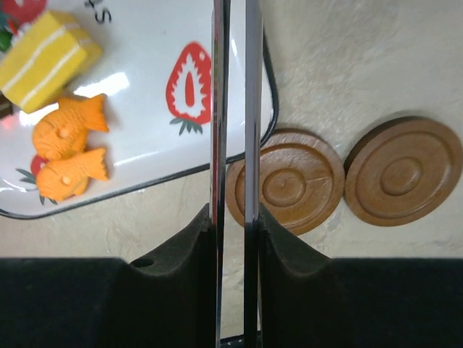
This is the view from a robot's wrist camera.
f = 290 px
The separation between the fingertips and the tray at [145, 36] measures fourteen centimetres.
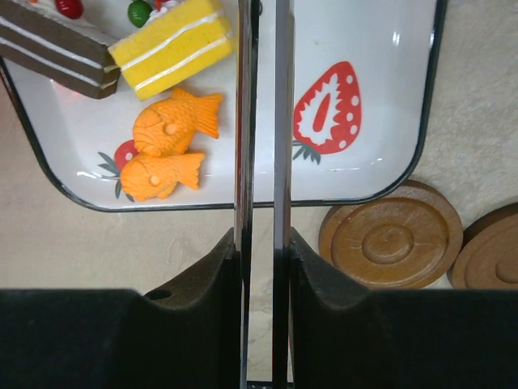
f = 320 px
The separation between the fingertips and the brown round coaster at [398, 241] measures fifteen centimetres.
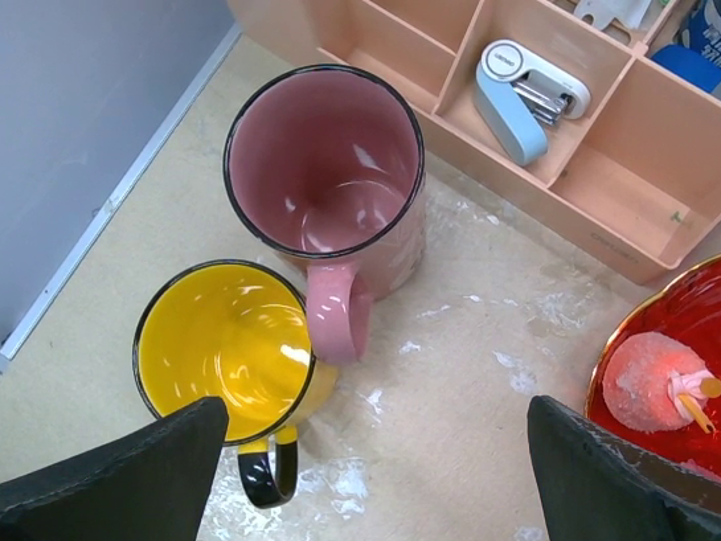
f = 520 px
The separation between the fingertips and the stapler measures twenty-three centimetres.
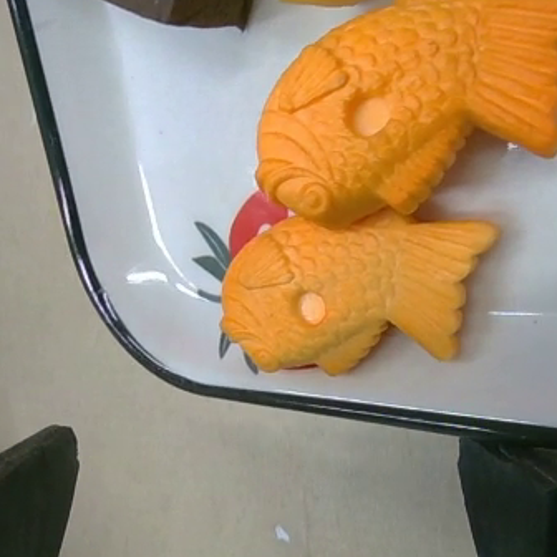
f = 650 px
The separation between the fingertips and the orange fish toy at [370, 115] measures seven centimetres.
